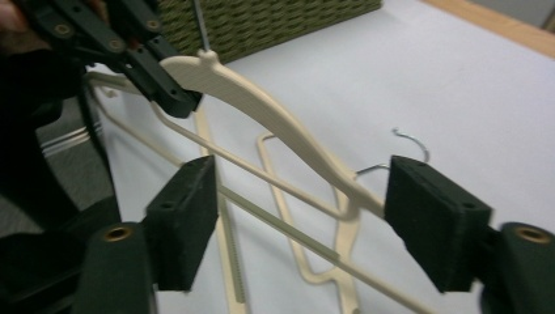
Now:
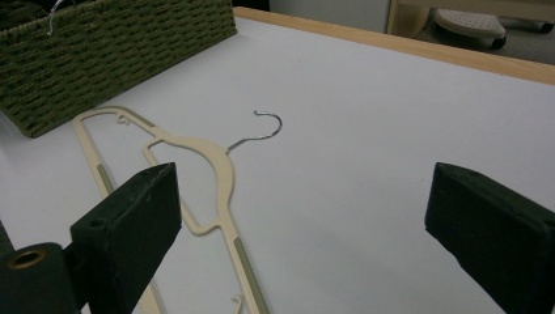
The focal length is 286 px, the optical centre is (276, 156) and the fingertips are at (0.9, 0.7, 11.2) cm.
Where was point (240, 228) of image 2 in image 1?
[360, 295]
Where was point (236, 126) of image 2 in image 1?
[369, 142]
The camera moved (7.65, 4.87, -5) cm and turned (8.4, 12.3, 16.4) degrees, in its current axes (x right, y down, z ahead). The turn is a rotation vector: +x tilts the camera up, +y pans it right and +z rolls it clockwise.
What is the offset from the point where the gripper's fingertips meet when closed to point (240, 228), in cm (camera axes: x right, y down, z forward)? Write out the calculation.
Match in image 1: (360, 295)
Lens distortion: small
With the camera's turn undone = (360, 295) rotated by (-8.4, -12.3, -16.4) degrees = (343, 319)
Shift in x = 343 - 240 = 103 px
Pixels from centre = 343 - 276 = 67 px
Depth = (focal length * move right - pixels from centre * move ahead) / shift = (286 * 7.65 - 67 * (-5)) / 103 = (2187.9 - (-335)) / 103 = 2522.9 / 103 = 24.5 cm
Right of the camera = (x - centre x) * depth / focal length = (240 - 276) * 24.5 / 286 = -3.1 cm
Down from the camera = (y - centre y) * depth / focal length = (228 - 156) * 24.5 / 286 = 6.2 cm
From the fingertips = (right, down, depth) - fingertips = (-3.1, 6.2, 24.5) - (0.9, 0.7, 11.2) = (-4.0, 5.5, 13.3) cm
Would the fingertips close on that exact spot? no
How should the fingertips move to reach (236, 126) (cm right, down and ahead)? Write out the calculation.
Match in image 1: (369, 142)
Lens distortion: small
With the camera's turn undone = (369, 142) rotated by (-8.4, -12.3, -16.4) degrees = (304, 167)
Shift in x = 304 - 236 = 68 px
Pixels from centre = 304 - 276 = 28 px
Depth = (focal length * move right - pixels from centre * move ahead) / shift = (286 * 7.65 - 28 * (-5)) / 68 = (2187.9 - (-140)) / 68 = 2327.9 / 68 = 34.2 cm
Right of the camera = (x - centre x) * depth / focal length = (236 - 276) * 34.2 / 286 = -4.8 cm
Down from the camera = (y - centre y) * depth / focal length = (126 - 156) * 34.2 / 286 = -3.6 cm
From the fingertips = (right, down, depth) - fingertips = (-4.8, -3.6, 34.2) - (0.9, 0.7, 11.2) = (-5.7, -4.3, 23.0) cm
Would the fingertips close on that exact spot? no
